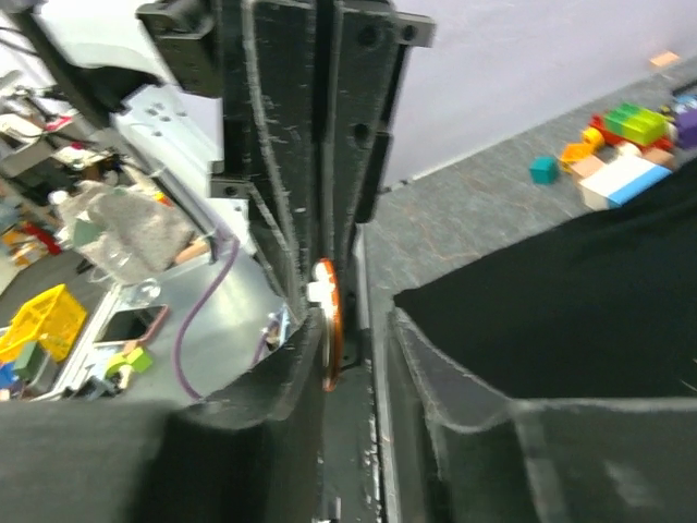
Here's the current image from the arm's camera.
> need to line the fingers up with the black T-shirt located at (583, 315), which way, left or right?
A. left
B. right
B. right
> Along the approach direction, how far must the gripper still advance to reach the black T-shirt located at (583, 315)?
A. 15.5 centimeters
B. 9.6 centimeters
A. 15.5 centimeters
